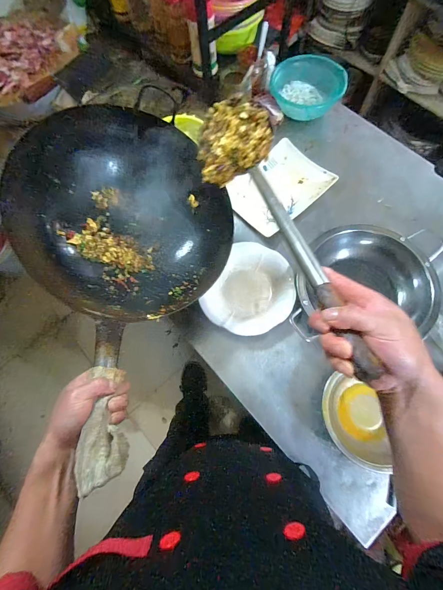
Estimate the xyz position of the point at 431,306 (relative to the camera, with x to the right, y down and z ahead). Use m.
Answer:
(0.426, 0.024, 0.601)

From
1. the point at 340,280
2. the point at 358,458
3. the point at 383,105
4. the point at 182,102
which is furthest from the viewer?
the point at 383,105

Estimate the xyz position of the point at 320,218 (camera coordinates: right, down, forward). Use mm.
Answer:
(252, -194, 751)

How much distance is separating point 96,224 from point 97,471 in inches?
17.26

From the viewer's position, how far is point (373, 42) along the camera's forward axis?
133.8cm

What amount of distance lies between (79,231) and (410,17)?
5.255 ft

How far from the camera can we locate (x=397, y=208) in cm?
80.7

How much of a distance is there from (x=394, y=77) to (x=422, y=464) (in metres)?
1.726

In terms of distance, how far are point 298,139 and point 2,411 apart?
1.600m

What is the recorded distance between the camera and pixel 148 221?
2.058 feet

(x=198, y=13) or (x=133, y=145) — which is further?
(x=198, y=13)

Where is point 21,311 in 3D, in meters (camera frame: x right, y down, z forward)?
(-0.948, 0.079, 1.399)

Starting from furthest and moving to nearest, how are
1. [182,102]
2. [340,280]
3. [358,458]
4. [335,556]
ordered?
[182,102], [358,458], [335,556], [340,280]

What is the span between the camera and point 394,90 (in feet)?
4.648

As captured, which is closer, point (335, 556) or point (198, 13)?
point (335, 556)

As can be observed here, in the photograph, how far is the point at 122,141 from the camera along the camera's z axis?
0.573 meters

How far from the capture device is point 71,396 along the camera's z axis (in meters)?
0.353

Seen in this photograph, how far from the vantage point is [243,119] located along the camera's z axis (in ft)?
1.548

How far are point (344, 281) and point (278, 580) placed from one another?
378mm

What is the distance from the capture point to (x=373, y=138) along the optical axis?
78.7cm

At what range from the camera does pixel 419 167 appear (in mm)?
756

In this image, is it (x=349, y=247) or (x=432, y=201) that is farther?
(x=432, y=201)

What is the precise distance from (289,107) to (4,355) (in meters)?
1.524
